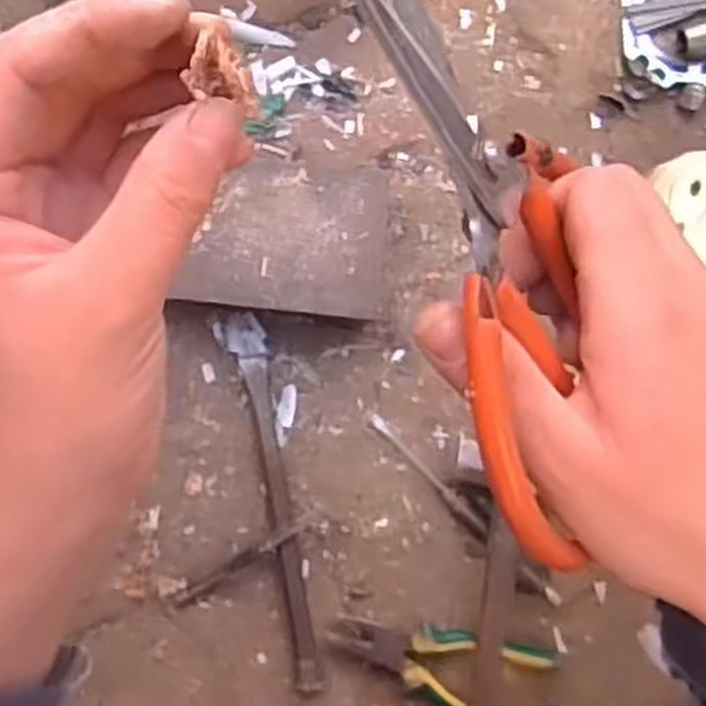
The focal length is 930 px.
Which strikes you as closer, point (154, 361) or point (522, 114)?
point (154, 361)

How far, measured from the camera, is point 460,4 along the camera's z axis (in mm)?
782

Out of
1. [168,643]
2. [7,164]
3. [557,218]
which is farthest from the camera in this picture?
[168,643]

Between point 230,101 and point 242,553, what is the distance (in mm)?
590

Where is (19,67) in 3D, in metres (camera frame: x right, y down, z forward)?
(-0.079, -0.067, 0.211)

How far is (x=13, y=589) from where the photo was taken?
243 mm

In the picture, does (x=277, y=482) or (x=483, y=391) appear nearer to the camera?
(x=483, y=391)

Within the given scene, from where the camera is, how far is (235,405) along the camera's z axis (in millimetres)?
770

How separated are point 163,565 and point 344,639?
16.0 cm

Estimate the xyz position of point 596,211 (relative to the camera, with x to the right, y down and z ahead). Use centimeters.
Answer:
(6.9, -4.1, 26.8)

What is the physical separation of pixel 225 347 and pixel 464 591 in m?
0.279

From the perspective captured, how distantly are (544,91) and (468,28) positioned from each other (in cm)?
8.5

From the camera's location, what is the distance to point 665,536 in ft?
0.839

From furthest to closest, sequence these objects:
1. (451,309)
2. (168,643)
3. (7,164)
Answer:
1. (168,643)
2. (451,309)
3. (7,164)

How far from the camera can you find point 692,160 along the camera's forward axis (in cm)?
75.6

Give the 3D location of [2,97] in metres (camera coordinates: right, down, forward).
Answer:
(-0.083, -0.061, 0.213)

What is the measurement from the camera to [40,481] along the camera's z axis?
0.228 meters

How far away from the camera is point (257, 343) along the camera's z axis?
0.771 m

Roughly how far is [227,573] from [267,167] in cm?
33.2

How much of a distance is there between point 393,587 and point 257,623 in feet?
0.380

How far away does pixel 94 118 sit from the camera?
248 millimetres

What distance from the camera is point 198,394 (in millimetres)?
767
